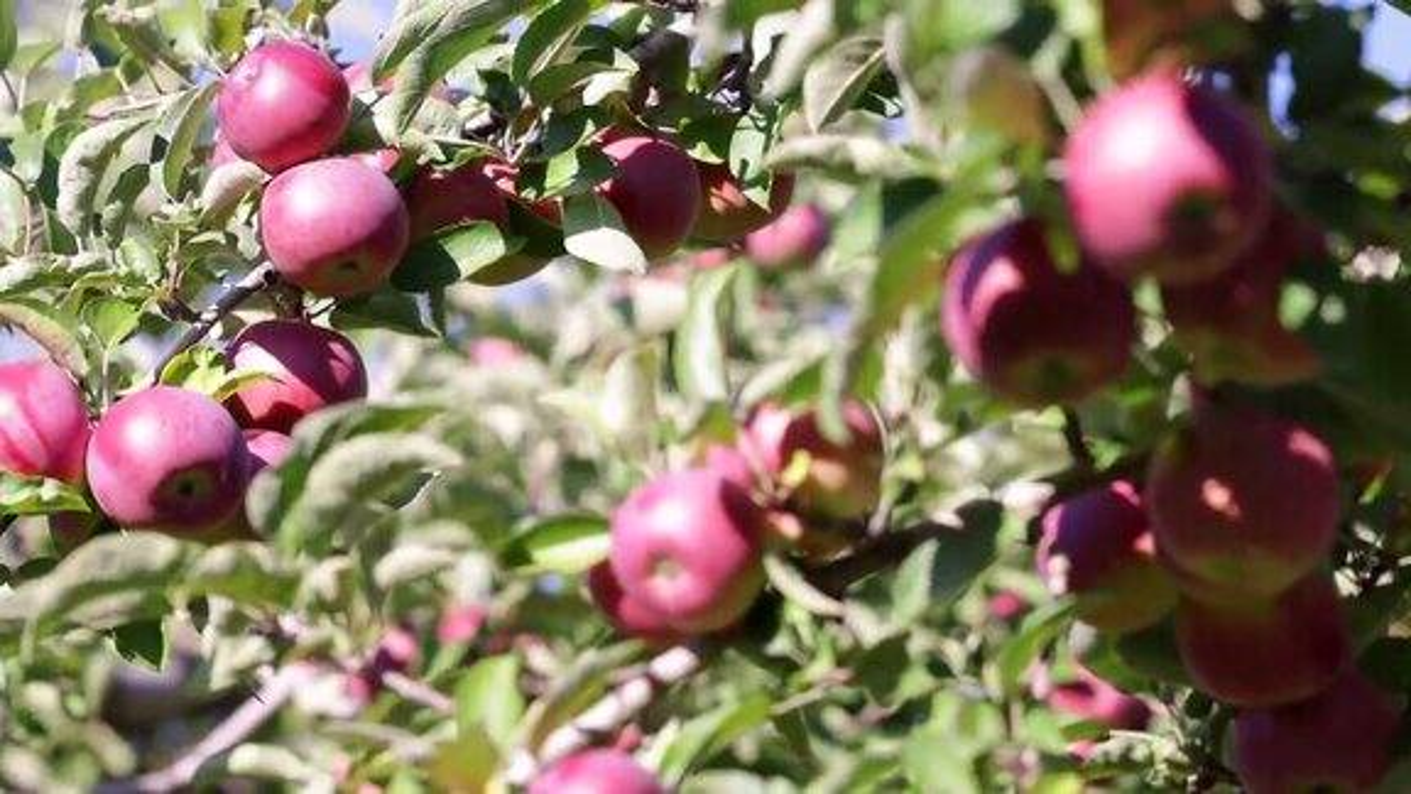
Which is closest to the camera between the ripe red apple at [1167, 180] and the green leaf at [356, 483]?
the ripe red apple
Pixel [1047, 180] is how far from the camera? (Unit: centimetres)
around 125.6 cm
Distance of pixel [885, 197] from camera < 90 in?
yes
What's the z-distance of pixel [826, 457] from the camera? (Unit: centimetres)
around 138.2 cm
